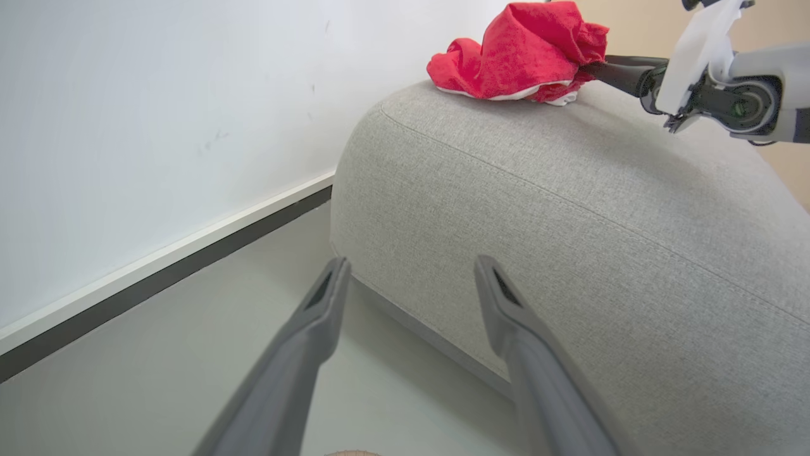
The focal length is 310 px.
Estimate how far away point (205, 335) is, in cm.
44.2
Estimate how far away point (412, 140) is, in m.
0.317
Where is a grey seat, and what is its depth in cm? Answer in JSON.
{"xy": [640, 222], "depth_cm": 25.6}
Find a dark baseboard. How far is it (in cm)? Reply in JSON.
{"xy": [99, 311], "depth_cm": 40.8}
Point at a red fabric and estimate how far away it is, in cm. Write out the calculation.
Pixel: (541, 42)
Edge pixels: (447, 51), (605, 51)
Span in the image = 605 - 447 = 158 px
Physical span: about 16.2 cm
Depth = focal length * physical span / span in the image = 310 * 16.2 / 158 = 31.8 cm
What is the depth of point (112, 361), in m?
0.389
